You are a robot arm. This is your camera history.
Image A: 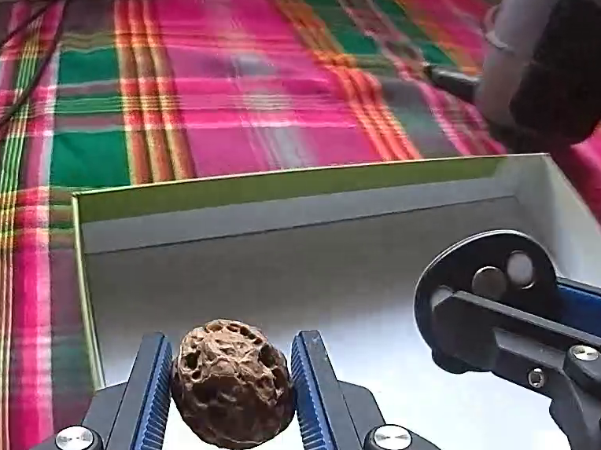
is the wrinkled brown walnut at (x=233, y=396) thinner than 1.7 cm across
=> no
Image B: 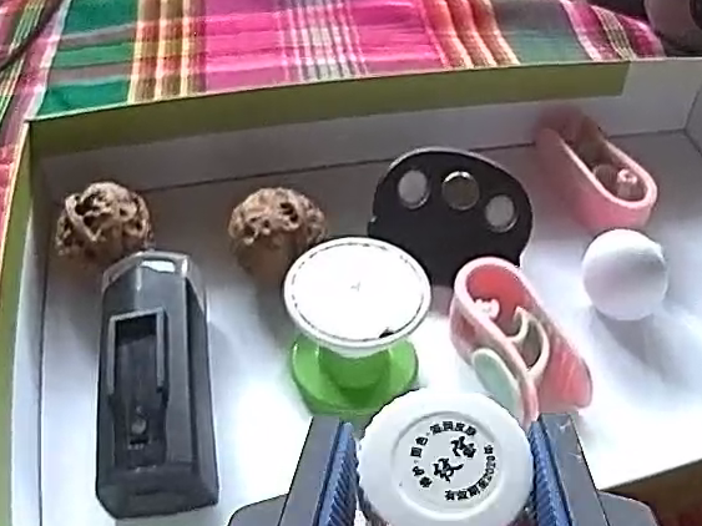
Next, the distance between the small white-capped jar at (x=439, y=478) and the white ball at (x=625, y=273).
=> 11.6 cm
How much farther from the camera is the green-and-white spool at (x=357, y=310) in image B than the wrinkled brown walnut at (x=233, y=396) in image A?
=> 7.2 cm
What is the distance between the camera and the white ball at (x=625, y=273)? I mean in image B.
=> 21.0 cm
